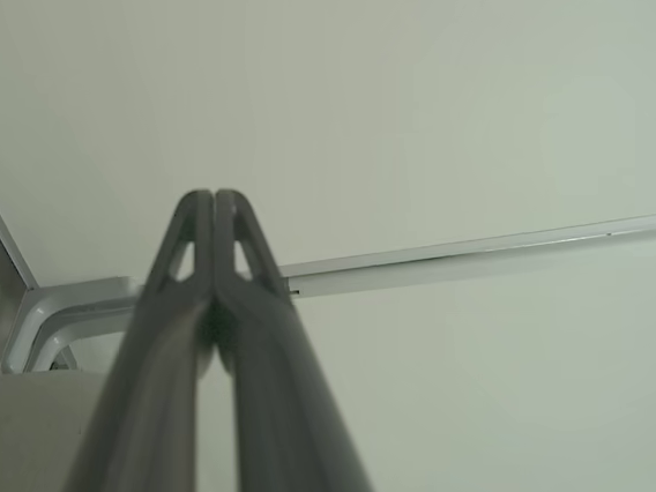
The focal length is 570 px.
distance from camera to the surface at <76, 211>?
0.801 metres.

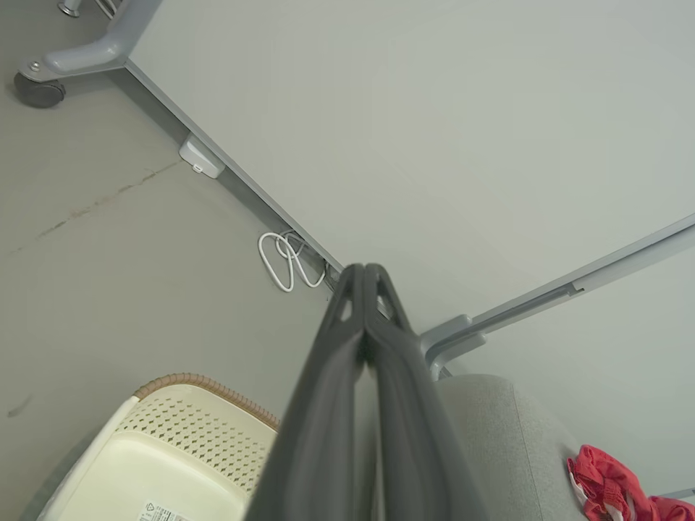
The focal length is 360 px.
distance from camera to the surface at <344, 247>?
0.847 metres.

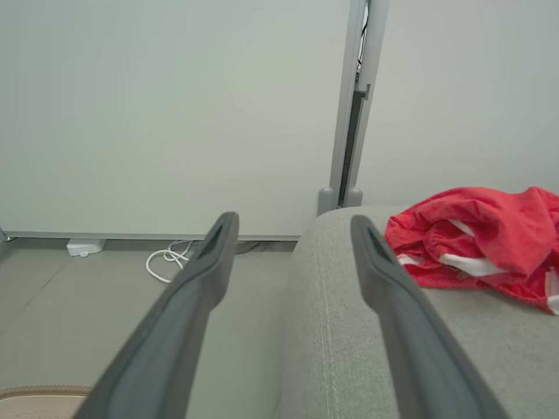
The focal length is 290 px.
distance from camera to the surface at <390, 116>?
0.642 metres.

